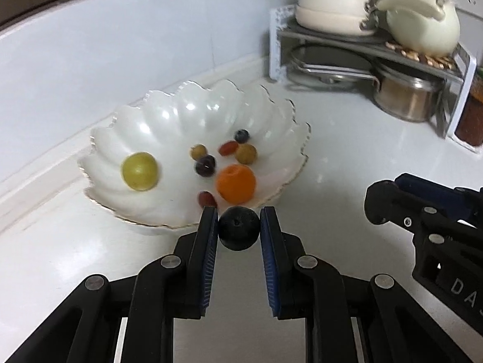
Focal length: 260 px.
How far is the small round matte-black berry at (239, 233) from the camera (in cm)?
12.7
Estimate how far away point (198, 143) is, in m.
0.39
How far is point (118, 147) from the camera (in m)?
0.34
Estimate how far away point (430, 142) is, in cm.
37.0
